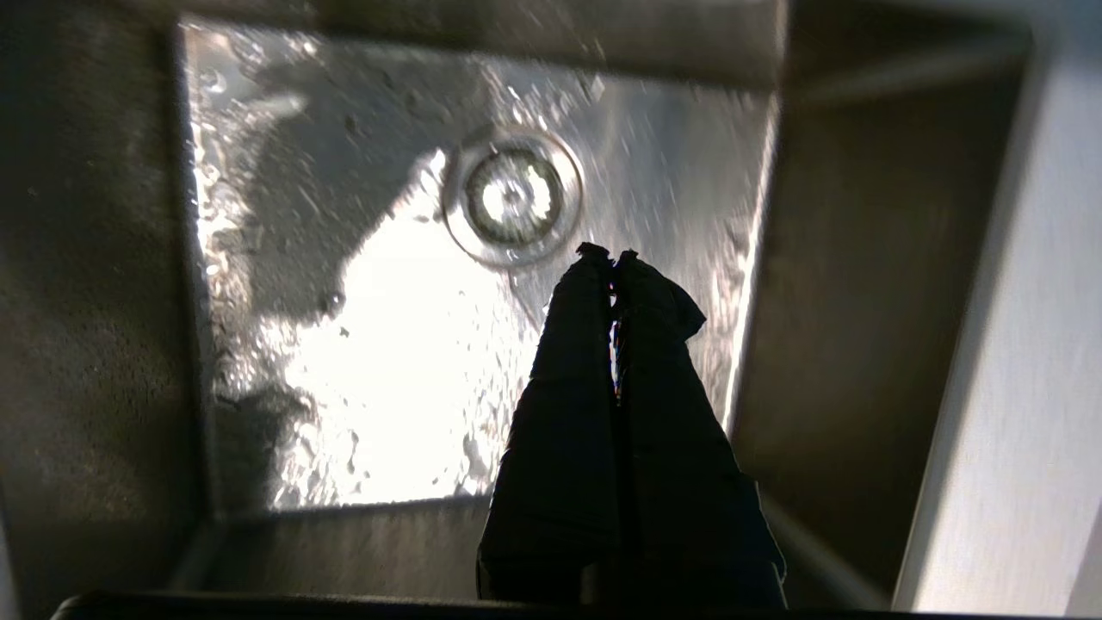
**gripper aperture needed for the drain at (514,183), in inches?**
around 4.5 inches

